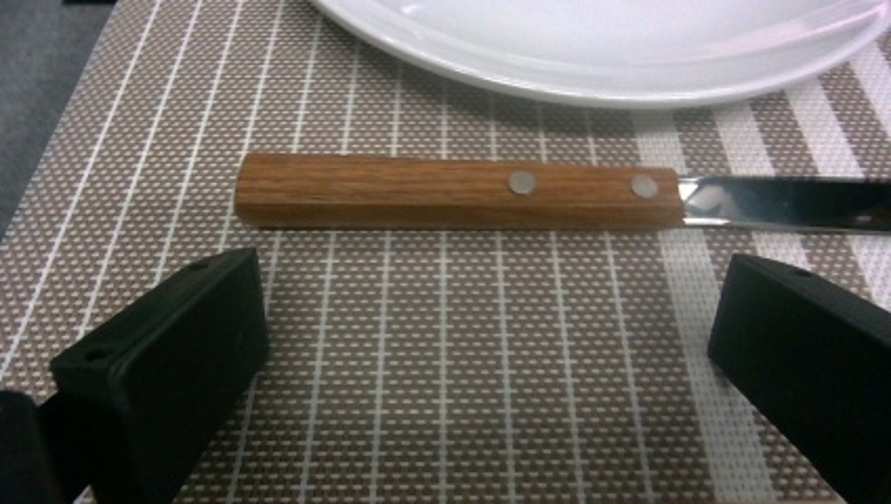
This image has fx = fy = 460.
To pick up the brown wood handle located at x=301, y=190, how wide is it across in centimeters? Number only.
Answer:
1.4
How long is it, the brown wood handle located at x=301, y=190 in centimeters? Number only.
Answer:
9.6
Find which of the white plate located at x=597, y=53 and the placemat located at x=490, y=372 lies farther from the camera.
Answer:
white plate
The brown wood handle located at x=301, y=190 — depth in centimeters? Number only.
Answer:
9.6
